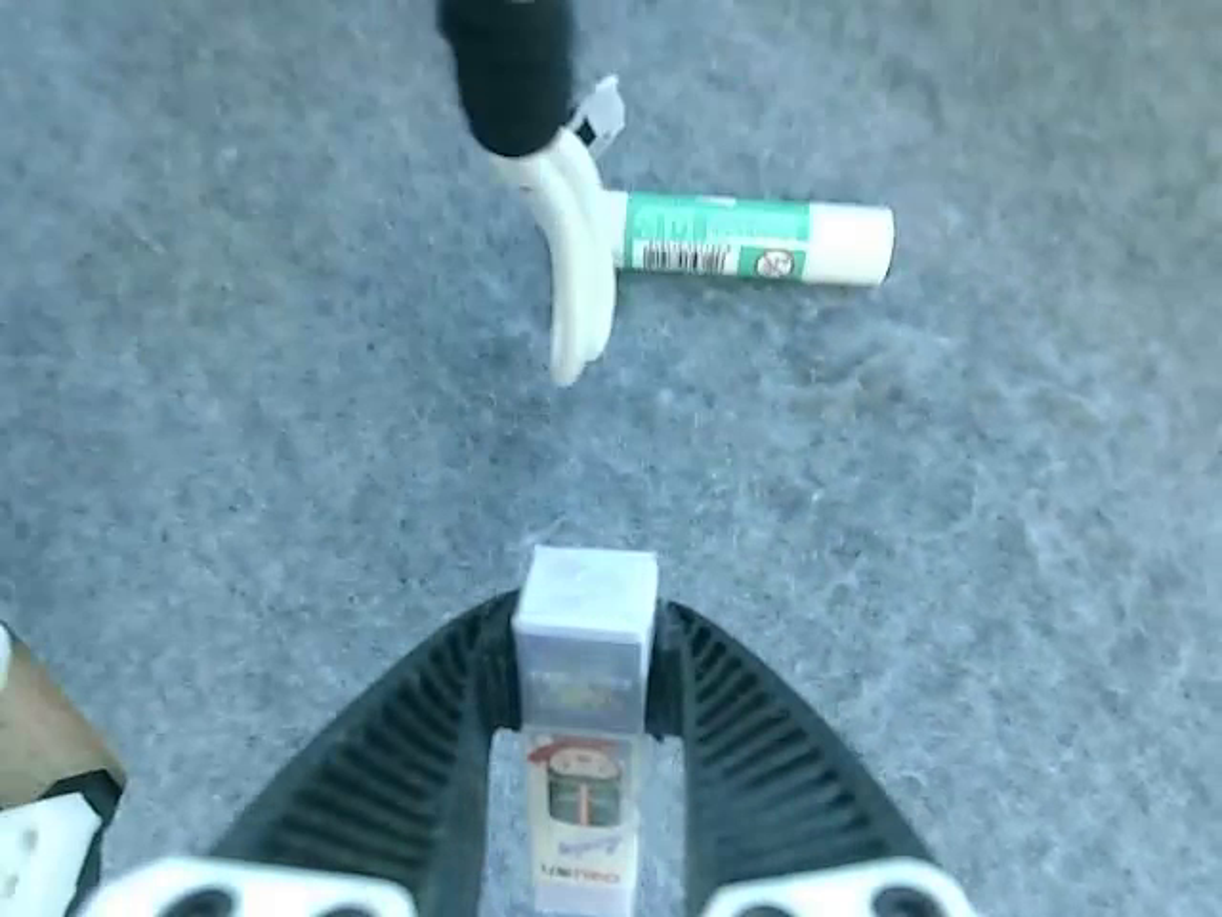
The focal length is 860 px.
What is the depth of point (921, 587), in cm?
21.7
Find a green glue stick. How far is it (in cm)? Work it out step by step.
Pixel: (755, 237)
Edges: (748, 278), (753, 200)
Size in pixels = sqrt((753 - 748)^2 + (278 - 200)^2) = 78 px
Physical size ≈ 2.0 cm
Distance from the camera = focal length * physical size / size in pixels = 860 * 2.0 / 78 = 22.1 cm
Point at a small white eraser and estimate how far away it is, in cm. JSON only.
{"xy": [587, 619], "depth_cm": 11.7}
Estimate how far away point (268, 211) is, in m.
0.24
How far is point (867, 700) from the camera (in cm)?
21.0
